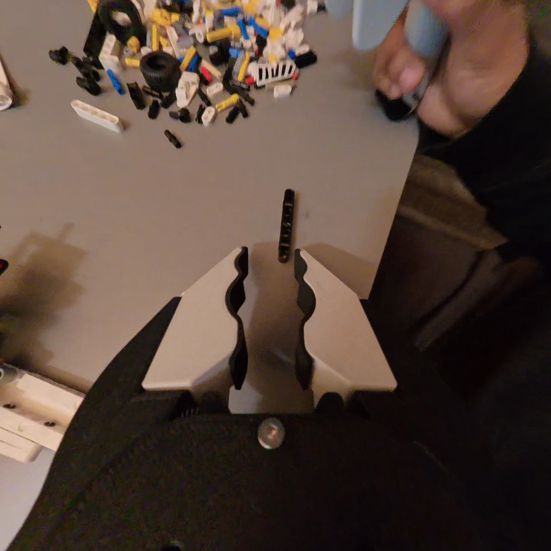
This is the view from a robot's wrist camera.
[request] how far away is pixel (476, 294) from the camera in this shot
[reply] ~23.9 cm
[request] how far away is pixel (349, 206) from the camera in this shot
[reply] ~17.9 cm
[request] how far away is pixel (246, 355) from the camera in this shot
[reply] ~13.5 cm
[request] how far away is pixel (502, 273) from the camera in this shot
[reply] ~25.0 cm
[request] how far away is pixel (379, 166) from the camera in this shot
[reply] ~19.2 cm
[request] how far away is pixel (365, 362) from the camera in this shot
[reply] ~7.0 cm
